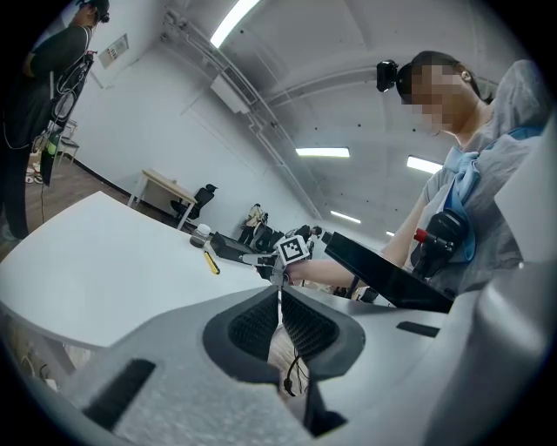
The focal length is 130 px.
Operator: Find the distance between the spot at <280, 101> and the camera. I need it in m. A rough figure will do. Just the number.
Robot: 2.3
Operator: How much deeper does the spot at <314, 188> sit in the image than the spot at <308, 151>? I need it in m. A rough figure will do. Just the number.
Robot: 2.7
Operator: whether the spot at <302, 194> is farther from the viewer than the spot at <229, 205>
Robot: Yep.
Operator: I'd like the distance from the camera to the spot at <385, 145>. I need it in m. A rough figure will do. Just the number.
Robot: 2.0
